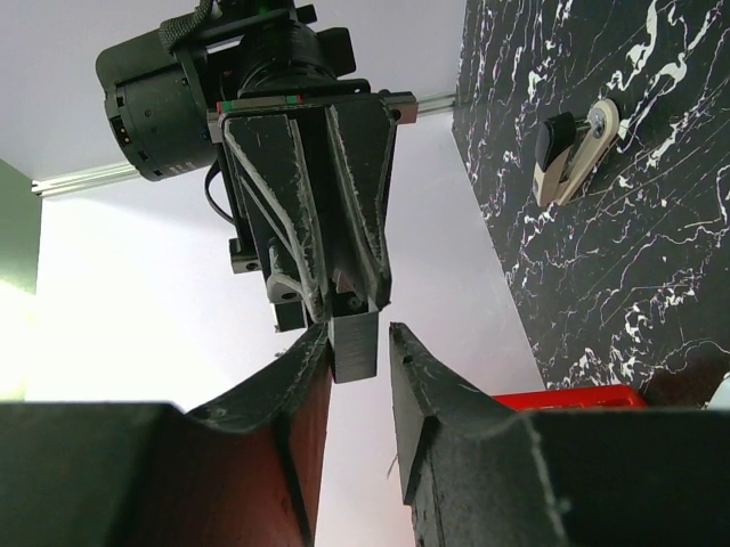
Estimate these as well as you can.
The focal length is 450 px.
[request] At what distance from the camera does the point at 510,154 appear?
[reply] 67 cm.
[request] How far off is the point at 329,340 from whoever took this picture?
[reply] 13 cm.
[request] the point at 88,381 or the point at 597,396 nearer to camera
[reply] The point at 597,396.
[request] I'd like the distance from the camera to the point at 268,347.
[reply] 79 cm.
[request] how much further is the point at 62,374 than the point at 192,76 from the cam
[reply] 57 cm.
